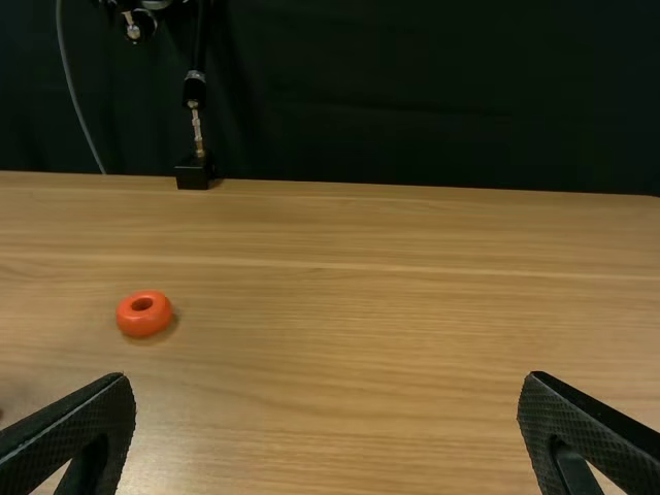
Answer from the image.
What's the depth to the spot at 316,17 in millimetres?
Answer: approximately 598 mm
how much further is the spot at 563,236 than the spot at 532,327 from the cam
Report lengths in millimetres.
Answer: approximately 139 mm
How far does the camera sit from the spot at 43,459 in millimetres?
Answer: approximately 67 mm
